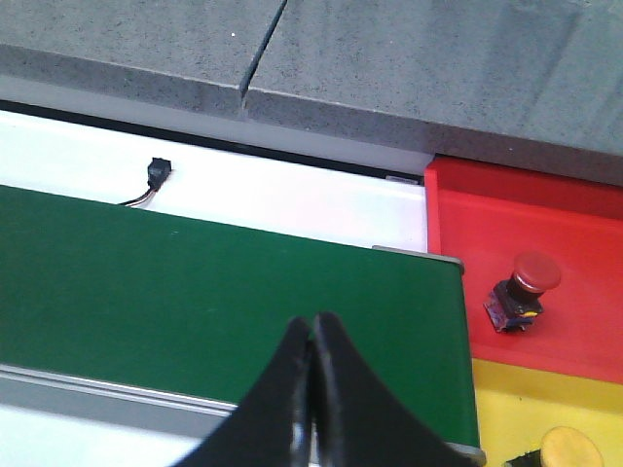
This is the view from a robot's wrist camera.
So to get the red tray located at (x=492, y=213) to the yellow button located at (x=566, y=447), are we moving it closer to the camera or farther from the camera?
closer

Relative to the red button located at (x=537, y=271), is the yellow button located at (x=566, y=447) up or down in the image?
down

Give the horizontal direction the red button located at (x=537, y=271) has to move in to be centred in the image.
left

